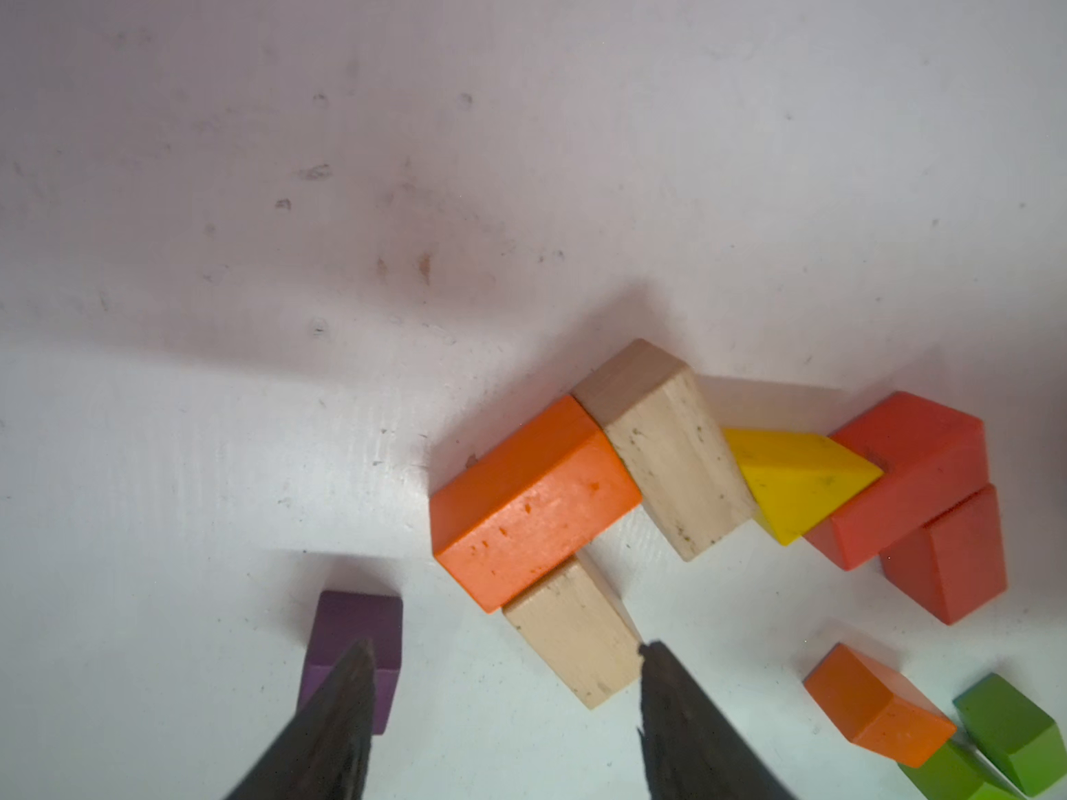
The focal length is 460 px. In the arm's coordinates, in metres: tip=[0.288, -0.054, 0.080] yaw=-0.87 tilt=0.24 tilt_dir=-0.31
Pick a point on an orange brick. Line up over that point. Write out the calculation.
Orange brick: at (516, 514)
Where the gripper would land: (472, 541)
Gap right in the picture ≈ 0.013 m
Gap up in the picture ≈ 0.007 m
Picture right, in the arm's axes = (cos(yaw), sin(yaw)) = (cos(-0.87), sin(-0.87)) = (0.645, -0.764)
Picture up, in the arm's axes = (-sin(yaw), cos(yaw)) = (0.764, 0.645)
Move = gap right × picture right + gap up × picture up = 0.013 × (0.645, -0.764) + 0.007 × (0.764, 0.645) = (0.014, -0.005) m
Goal = tip + move = (0.288, -0.054) + (0.014, -0.005) = (0.302, -0.059) m
Length of the move = √(0.014² + (-0.005)²) = 0.015 m
Lined up before the move (within 0.02 m)? 0.015 < 0.02, so yes
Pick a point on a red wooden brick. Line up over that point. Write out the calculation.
Red wooden brick: at (947, 563)
Where the gripper would land: (472, 541)
Gap right in the picture ≈ 0.182 m
Gap up in the picture ≈ -0.033 m
Picture right, in the arm's axes = (cos(yaw), sin(yaw)) = (cos(-0.87), sin(-0.87)) = (0.645, -0.764)
Picture up, in the arm's axes = (-sin(yaw), cos(yaw)) = (0.764, 0.645)
Move = gap right × picture right + gap up × picture up = 0.182 × (0.645, -0.764) + (-0.033) × (0.764, 0.645) = (0.092, -0.160) m
Goal = tip + move = (0.288, -0.054) + (0.092, -0.160) = (0.380, -0.214) m
Length of the move = √(0.092² + (-0.160)²) = 0.185 m
Lined up before the move (within 0.02 m)? 0.185 ≥ 0.02, so no
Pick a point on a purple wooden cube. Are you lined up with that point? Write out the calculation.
Purple wooden cube: at (356, 617)
Where the gripper would land: (472, 541)
Gap right in the picture ≈ -0.038 m
Gap up in the picture ≈ -0.037 m
Picture right, in the arm's axes = (cos(yaw), sin(yaw)) = (cos(-0.87), sin(-0.87)) = (0.645, -0.764)
Picture up, in the arm's axes = (-sin(yaw), cos(yaw)) = (0.764, 0.645)
Move = gap right × picture right + gap up × picture up = -0.038 × (0.645, -0.764) + (-0.037) × (0.764, 0.645) = (-0.053, 0.005) m
Goal = tip + move = (0.288, -0.054) + (-0.053, 0.005) = (0.235, -0.049) m
Length of the move = √((-0.053)² + 0.005²) = 0.053 m
Lined up (within 0.02 m)? 0.053 ≥ 0.02, so no
